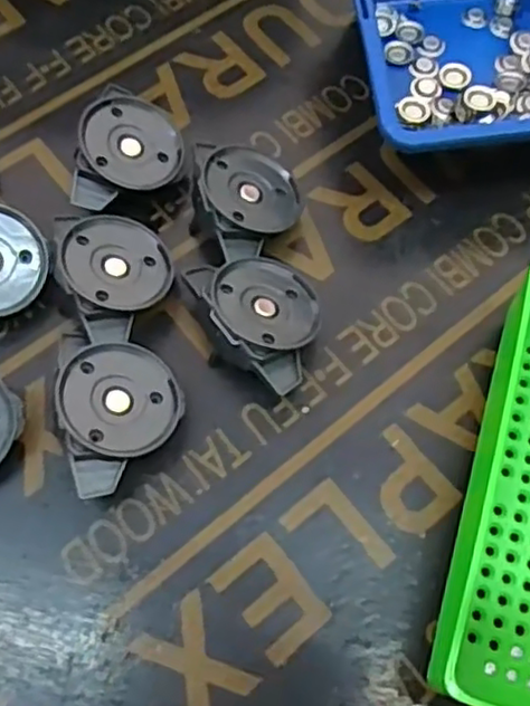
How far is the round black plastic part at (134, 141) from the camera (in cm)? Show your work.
Opposite edges: (108, 86), (108, 206)
Physical span ≈ 5.0 cm
Span in pixels = 206 - 86 = 120 px
Focal length ≈ 730 px
Depth = focal length · physical span / span in pixels = 730 · 5.0 / 120 = 30.4 cm
